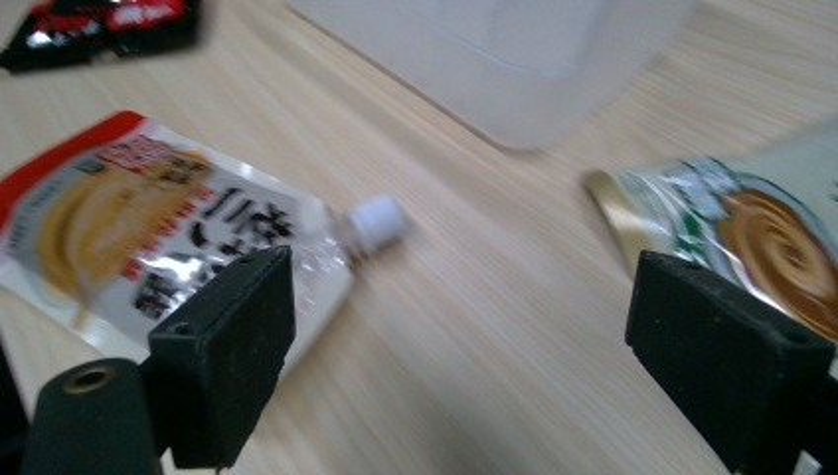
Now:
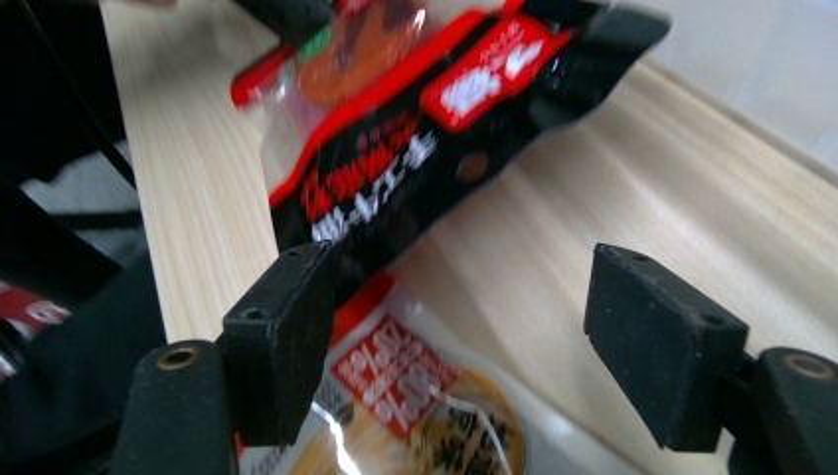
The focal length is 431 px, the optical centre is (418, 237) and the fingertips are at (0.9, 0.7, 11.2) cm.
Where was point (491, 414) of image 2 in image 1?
[193, 160]
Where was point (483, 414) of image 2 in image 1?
[189, 161]
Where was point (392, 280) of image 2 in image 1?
[142, 117]
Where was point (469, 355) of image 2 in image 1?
[192, 143]
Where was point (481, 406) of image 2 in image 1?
[189, 158]
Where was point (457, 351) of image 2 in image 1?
[186, 142]
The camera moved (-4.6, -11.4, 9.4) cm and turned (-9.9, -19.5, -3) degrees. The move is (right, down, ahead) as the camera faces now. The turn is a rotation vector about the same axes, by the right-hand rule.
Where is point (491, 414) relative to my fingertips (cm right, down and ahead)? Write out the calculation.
In image 1: (193, 160)
Lens distortion: small
With the camera's turn undone = (193, 160) rotated by (9.9, 19.5, 3) degrees = (357, 85)
Disparity in y = 85 - 414 = -329 px
Pixels from centre = 85 - 237 = -152 px
Depth = (focal length · move down - pixels from centre · move ahead) / disparity = (431 · (-11.4) - (-152) · 9.4) / (-329) = (-4913.4 - (-1428.8)) / (-329) = -3484.6 / (-329) = 10.6 cm
Right of the camera = (x - centre x) · depth / focal length = (491 - 418) · 10.6 / 431 = 1.8 cm
Down from the camera = (y - centre y) · depth / focal length = (414 - 237) · 10.6 / 431 = 4.4 cm
Offset = (right, down, depth) - fingertips = (1.8, 4.4, 10.6) - (0.9, 0.7, 11.2) = (0.9, 3.7, -0.6) cm
Between the fingers? no
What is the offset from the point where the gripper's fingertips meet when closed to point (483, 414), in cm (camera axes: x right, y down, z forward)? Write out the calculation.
In image 1: (189, 161)
Lens distortion: small
With the camera's turn undone = (189, 161) rotated by (9.9, 19.5, 3) degrees = (354, 86)
Disparity in y = 86 - 414 = -328 px
Pixels from centre = 86 - 237 = -151 px
Depth = (focal length · move down - pixels from centre · move ahead) / disparity = (431 · (-11.4) - (-151) · 9.4) / (-328) = (-4913.4 - (-1419.4)) / (-328) = -3494 / (-328) = 10.7 cm
Right of the camera = (x - centre x) · depth / focal length = (483 - 418) · 10.7 / 431 = 1.6 cm
Down from the camera = (y - centre y) · depth / focal length = (414 - 237) · 10.7 / 431 = 4.4 cm
Offset = (right, down, depth) - fingertips = (1.6, 4.4, 10.7) - (0.9, 0.7, 11.2) = (0.7, 3.7, -0.5) cm
Between the fingers? no
